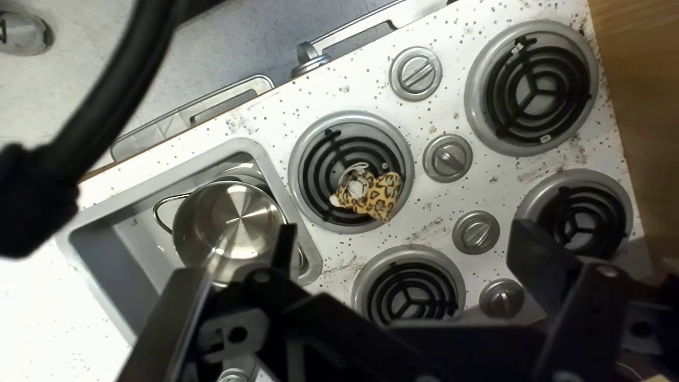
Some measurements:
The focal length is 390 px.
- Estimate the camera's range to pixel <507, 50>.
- Around 370 mm
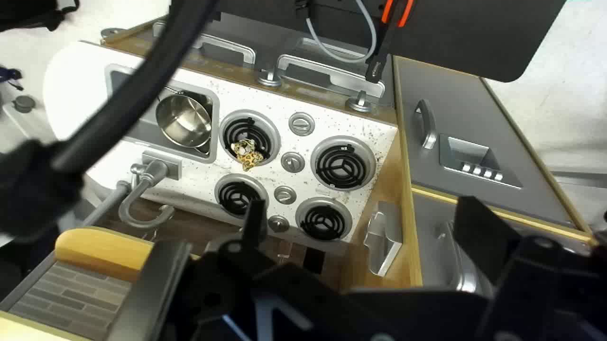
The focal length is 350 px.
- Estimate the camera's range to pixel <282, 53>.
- Around 747 mm
